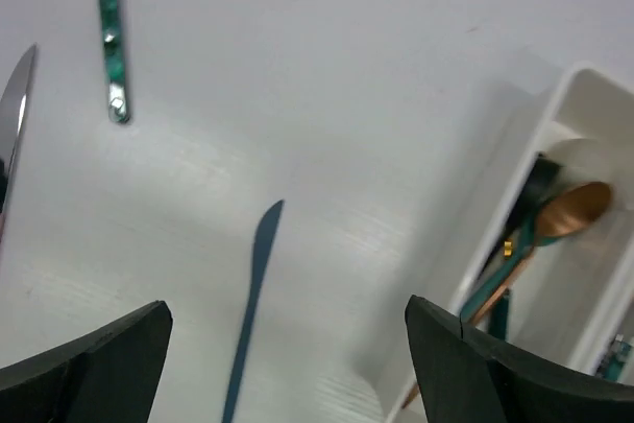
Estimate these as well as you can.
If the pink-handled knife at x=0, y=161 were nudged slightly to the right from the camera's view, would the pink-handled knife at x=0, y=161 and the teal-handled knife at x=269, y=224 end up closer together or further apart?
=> closer together
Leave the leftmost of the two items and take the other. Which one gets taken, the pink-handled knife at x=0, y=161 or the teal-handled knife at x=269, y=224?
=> the teal-handled knife
